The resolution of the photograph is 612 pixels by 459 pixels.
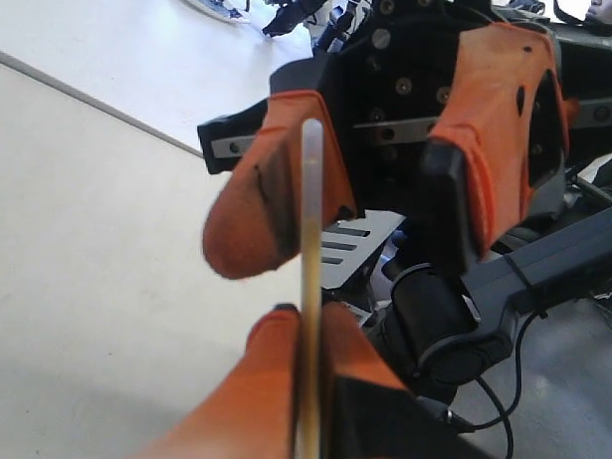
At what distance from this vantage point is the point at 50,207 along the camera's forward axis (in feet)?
1.67

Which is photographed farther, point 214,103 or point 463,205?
point 214,103

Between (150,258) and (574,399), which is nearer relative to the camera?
(150,258)

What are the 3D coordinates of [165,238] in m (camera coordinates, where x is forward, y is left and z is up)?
(0.567, 0.162, -0.010)

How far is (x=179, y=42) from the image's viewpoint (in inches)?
43.65

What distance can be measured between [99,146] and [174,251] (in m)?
0.19

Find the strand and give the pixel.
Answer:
[310, 240]

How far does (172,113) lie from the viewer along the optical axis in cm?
82.0

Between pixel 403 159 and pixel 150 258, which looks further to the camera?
pixel 150 258

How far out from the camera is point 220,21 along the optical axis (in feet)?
4.75

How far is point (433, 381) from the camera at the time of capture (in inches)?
16.73

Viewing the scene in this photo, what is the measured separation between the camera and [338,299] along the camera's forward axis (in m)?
1.65

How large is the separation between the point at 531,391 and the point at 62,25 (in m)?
2.15

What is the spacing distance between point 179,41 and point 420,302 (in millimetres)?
928

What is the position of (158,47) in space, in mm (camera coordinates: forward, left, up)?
(1019, 309, 382)

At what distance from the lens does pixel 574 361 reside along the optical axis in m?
2.60

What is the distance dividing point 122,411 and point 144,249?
7.55 inches

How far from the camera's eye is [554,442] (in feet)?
6.30
